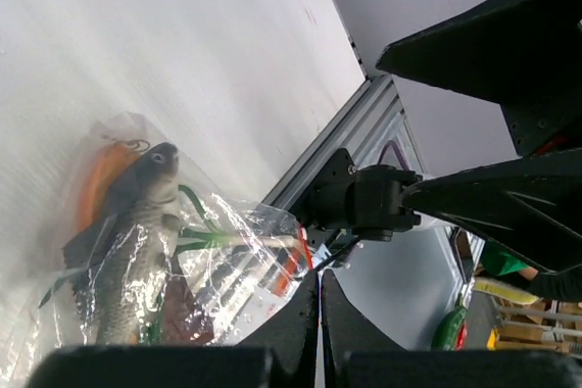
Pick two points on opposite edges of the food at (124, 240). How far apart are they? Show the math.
Real size ≈ 7.6 cm
Edge pixels: (82, 231), (173, 252)
Size in pixels = √((173 - 82)² + (252 - 231)²) = 93 px
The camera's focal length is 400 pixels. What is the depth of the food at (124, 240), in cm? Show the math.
Depth = focal length · real size / size in pixels = 400 · 7.6 / 93 = 32.7 cm
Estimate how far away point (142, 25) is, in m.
0.372
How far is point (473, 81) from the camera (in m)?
0.208
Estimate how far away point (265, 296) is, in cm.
47.6
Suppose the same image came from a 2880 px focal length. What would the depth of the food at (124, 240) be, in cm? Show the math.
Depth = focal length · real size / size in pixels = 2880 · 7.6 / 93 = 235.4 cm
